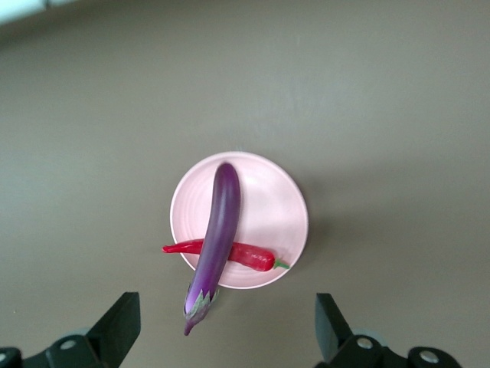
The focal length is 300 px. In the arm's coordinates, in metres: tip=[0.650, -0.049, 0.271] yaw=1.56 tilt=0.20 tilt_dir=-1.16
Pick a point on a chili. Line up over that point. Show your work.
Chili: at (253, 255)
Spot straight below the gripper: (274, 197)
Gap right in the image ~ -0.031 m
Gap up in the image ~ -0.085 m
Image right, in the arm's axes = (cos(yaw), sin(yaw)) = (cos(1.56), sin(1.56)) = (0.011, 1.000)
Image up, in the arm's axes = (-sin(yaw), cos(yaw)) = (-1.000, 0.011)
Move = gap right * image right + gap up * image up = -0.031 * (0.011, 1.000) + (-0.085) * (-1.000, 0.011) = (0.085, -0.032) m
Target = tip + move = (0.650, -0.049) + (0.085, -0.032) = (0.735, -0.081) m
Distance to move = sqrt(0.085**2 + (-0.032)**2) = 0.091 m
Lined up already (within 0.02 m)? 0.091 >= 0.02, so no
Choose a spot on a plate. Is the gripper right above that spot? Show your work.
Plate: at (268, 208)
Spot straight below the gripper: (274, 197)
Gap right in the image ~ -0.010 m
Gap up in the image ~ -0.016 m
Image right, in the arm's axes = (cos(yaw), sin(yaw)) = (cos(1.56), sin(1.56)) = (0.011, 1.000)
Image up, in the arm's axes = (-sin(yaw), cos(yaw)) = (-1.000, 0.011)
Move = gap right * image right + gap up * image up = -0.010 * (0.011, 1.000) + (-0.016) * (-1.000, 0.011) = (0.016, -0.010) m
Target = tip + move = (0.650, -0.049) + (0.016, -0.010) = (0.666, -0.059) m
Distance to move = sqrt(0.016**2 + (-0.010)**2) = 0.019 m
Lined up (within 0.02 m)? 0.019 < 0.02, so yes
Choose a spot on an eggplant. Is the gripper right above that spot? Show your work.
Eggplant: at (218, 231)
Spot straight below the gripper: (274, 197)
Gap right in the image ~ -0.081 m
Gap up in the image ~ -0.046 m
Image right, in the arm's axes = (cos(yaw), sin(yaw)) = (cos(1.56), sin(1.56)) = (0.011, 1.000)
Image up, in the arm's axes = (-sin(yaw), cos(yaw)) = (-1.000, 0.011)
Move = gap right * image right + gap up * image up = -0.081 * (0.011, 1.000) + (-0.046) * (-1.000, 0.011) = (0.045, -0.082) m
Target = tip + move = (0.650, -0.049) + (0.045, -0.082) = (0.695, -0.131) m
Distance to move = sqrt(0.045**2 + (-0.082)**2) = 0.094 m
Lined up (within 0.02 m)? 0.094 >= 0.02, so no
